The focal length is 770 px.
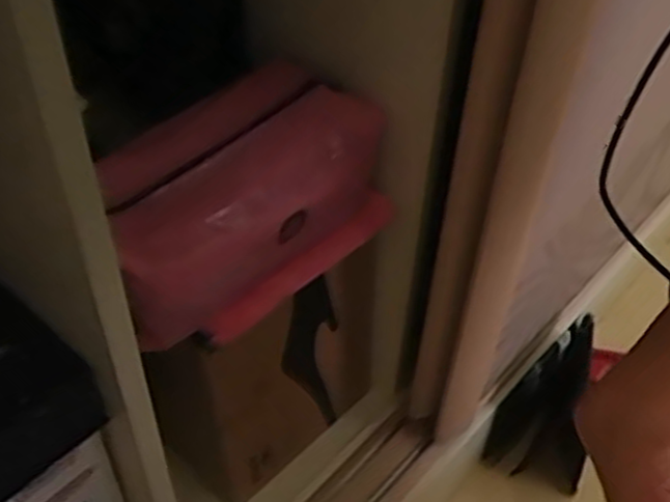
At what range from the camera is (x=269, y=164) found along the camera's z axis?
620 millimetres

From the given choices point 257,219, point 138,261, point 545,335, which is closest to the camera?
point 138,261

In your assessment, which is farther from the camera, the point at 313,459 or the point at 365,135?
the point at 313,459

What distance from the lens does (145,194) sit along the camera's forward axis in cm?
58.8

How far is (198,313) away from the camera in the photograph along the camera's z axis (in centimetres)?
62.2

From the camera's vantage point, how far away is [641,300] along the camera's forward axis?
4.069 ft

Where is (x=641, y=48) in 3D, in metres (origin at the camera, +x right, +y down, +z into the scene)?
(0.245, -0.162, 0.617)

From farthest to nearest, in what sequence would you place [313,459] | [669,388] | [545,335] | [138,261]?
[545,335] > [313,459] > [138,261] > [669,388]

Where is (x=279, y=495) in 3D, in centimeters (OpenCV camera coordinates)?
(-6.4, 28.0, 88.3)

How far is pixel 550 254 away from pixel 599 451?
59.3 centimetres

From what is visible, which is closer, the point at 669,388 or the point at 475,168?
the point at 669,388

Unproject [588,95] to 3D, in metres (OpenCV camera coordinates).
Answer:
(0.207, -0.126, 0.628)

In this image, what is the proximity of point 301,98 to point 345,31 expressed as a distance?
0.092m

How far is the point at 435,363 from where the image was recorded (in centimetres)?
77.8

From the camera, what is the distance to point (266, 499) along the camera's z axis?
34.50 inches

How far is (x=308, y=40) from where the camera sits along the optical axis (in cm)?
69.0

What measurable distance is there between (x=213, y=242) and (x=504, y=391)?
19.65 inches

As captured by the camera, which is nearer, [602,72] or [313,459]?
[602,72]

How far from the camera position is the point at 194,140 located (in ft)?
2.020

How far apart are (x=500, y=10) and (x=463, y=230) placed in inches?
7.98

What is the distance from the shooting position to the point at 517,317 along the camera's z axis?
83.2 centimetres

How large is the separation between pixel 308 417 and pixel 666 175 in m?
0.621

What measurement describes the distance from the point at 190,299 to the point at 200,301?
0.011 m
